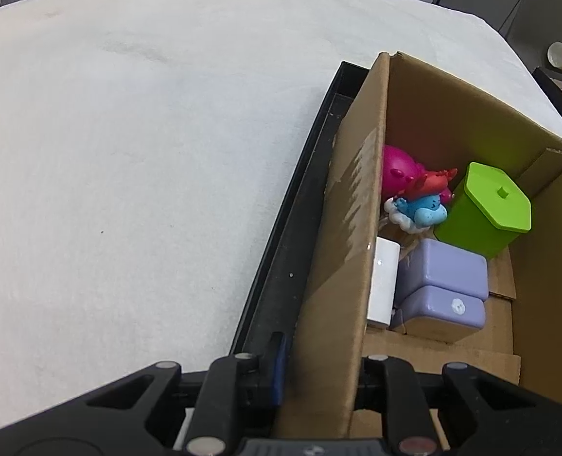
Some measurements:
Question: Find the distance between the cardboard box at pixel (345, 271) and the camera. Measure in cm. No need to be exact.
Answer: 12 cm.

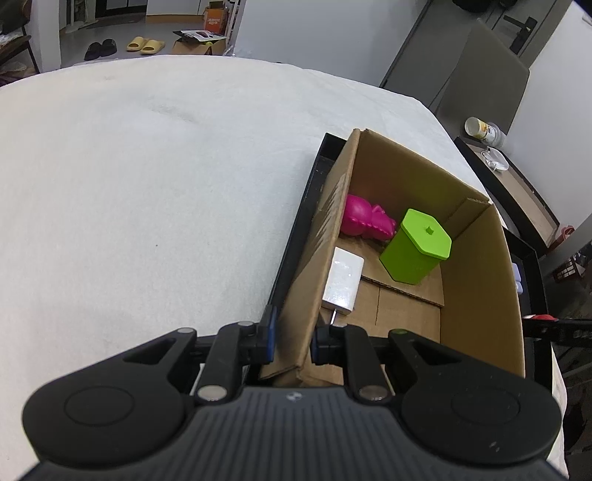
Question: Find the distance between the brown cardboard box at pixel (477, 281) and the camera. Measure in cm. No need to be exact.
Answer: 20 cm.

